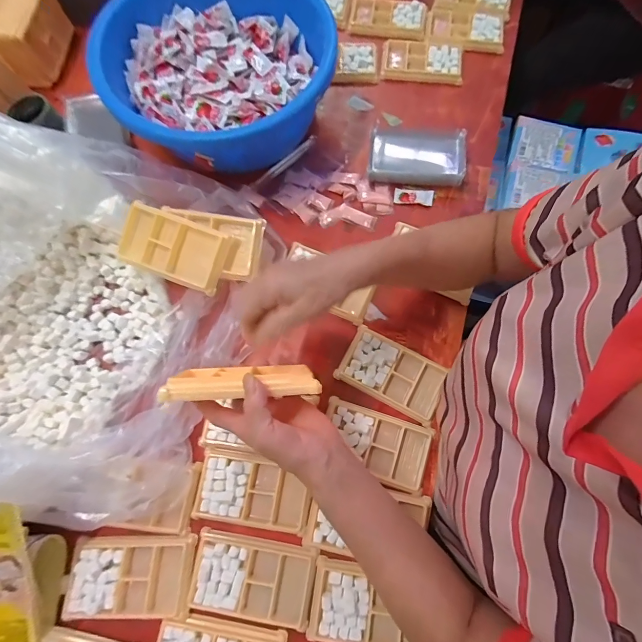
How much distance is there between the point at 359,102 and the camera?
0.58 metres

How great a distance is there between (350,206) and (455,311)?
0.22 metres

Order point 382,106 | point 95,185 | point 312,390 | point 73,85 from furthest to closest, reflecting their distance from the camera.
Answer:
point 73,85, point 382,106, point 95,185, point 312,390

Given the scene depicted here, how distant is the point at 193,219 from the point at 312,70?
1.023ft

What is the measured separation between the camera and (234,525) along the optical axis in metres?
0.40

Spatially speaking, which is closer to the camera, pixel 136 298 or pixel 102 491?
pixel 102 491

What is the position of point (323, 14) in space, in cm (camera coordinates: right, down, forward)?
(0.7, -42.0, 48.7)

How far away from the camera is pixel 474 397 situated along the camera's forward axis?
0.938 feet

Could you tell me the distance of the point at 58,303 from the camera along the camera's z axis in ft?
1.60

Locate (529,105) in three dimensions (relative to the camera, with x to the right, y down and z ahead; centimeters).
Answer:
(65.3, -66.3, 103.4)

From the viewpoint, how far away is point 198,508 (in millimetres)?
396

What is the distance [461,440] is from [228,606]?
31.5 centimetres

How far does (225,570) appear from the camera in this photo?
374mm

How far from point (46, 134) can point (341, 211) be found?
14.18 inches

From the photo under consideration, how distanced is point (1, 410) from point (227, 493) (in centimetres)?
29.2

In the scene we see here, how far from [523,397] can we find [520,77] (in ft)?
3.62

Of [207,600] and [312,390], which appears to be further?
[207,600]

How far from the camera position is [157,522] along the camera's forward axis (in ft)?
1.29

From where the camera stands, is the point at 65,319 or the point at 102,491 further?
the point at 65,319

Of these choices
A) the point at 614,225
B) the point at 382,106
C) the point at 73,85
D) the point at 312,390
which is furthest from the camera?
the point at 73,85

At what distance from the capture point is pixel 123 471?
1.327 ft

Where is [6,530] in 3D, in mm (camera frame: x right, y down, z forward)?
(-301, 204, 337)

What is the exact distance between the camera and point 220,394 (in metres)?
0.30
